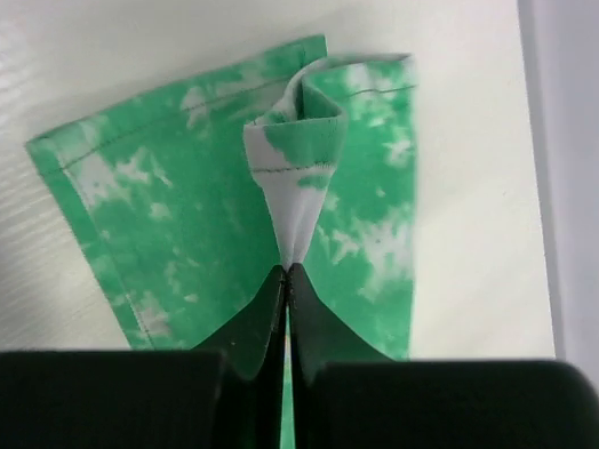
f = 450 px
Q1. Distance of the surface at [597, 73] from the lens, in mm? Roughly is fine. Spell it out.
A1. three hundred one millimetres

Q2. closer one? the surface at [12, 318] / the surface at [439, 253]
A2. the surface at [12, 318]

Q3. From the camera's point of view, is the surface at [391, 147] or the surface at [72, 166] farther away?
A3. the surface at [391, 147]

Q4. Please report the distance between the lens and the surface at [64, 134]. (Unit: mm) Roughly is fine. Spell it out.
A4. one hundred eighty-four millimetres

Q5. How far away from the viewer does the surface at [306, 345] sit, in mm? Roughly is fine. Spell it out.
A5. eighty-two millimetres

